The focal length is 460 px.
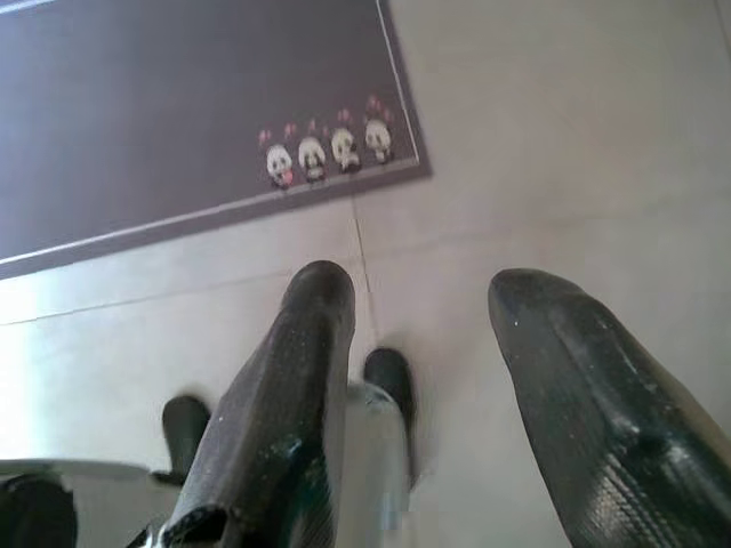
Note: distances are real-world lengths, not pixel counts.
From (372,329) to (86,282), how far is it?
0.417 metres

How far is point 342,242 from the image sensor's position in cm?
62.5

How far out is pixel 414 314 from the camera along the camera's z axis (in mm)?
610

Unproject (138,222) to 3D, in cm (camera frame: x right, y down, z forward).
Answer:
(-32.8, -6.8, 65.6)

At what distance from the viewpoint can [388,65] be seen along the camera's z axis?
654 mm

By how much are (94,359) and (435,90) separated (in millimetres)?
611

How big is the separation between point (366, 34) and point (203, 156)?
11.59 inches

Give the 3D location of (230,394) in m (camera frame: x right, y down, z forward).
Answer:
(-0.019, 0.018, 0.065)

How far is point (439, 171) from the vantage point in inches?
24.79

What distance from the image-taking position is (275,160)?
0.646 m

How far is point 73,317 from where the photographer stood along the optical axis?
2.125 ft

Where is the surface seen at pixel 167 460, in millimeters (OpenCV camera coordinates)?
(-270, 259, 616)

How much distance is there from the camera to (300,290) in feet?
0.269

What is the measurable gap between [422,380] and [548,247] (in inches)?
9.63

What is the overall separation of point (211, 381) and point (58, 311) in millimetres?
250

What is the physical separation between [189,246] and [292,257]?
15.1 centimetres

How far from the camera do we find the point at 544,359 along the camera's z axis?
73 millimetres

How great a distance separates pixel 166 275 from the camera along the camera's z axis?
0.643 metres
